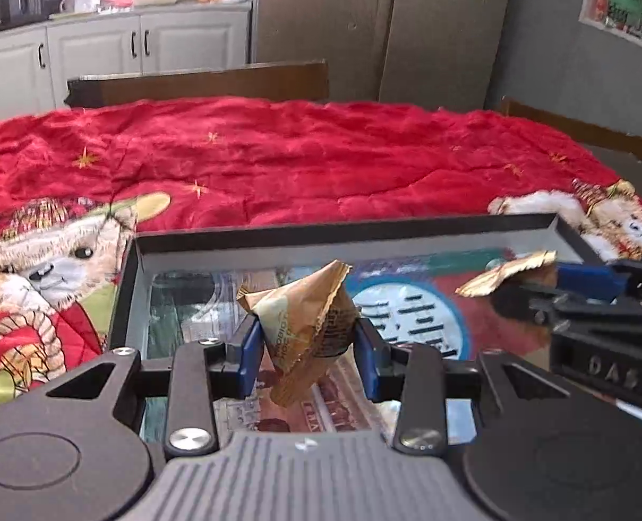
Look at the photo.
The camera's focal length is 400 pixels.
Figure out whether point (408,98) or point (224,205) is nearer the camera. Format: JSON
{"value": "point (224,205)"}
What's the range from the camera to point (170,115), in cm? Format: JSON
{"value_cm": 41.6}
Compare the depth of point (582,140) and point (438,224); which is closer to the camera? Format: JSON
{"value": "point (438,224)"}
